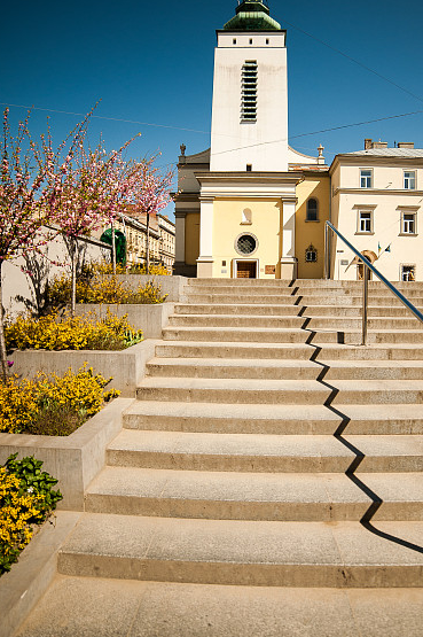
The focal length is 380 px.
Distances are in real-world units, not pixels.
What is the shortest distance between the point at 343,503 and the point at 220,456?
45.4 inches

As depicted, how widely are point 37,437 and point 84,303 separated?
383cm

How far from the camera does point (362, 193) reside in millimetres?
25752

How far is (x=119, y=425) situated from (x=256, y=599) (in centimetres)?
220

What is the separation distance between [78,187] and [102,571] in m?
5.62

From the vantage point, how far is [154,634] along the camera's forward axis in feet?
7.66

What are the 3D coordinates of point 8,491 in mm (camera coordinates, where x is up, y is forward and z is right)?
(-1316, 3041, -1533)

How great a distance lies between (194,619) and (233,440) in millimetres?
1675

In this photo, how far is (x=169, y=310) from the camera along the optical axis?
23.0 ft

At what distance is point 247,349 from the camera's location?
5768 mm

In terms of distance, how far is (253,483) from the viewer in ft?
11.1

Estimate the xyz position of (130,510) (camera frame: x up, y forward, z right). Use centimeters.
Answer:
(-160, 325, -67)

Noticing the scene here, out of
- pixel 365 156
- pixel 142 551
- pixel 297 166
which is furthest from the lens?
pixel 297 166

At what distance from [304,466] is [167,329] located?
3535 mm

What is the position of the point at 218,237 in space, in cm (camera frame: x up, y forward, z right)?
(460, 2123, 45)

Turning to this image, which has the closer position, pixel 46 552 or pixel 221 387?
pixel 46 552

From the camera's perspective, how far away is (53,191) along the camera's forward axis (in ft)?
18.3

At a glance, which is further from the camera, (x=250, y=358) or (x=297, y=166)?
(x=297, y=166)

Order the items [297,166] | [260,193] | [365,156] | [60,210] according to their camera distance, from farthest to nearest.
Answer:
1. [297,166]
2. [365,156]
3. [260,193]
4. [60,210]

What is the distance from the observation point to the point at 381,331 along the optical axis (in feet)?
21.0

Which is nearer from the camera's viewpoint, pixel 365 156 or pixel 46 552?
pixel 46 552

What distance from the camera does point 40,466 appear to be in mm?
3314

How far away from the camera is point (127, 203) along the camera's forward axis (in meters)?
8.12
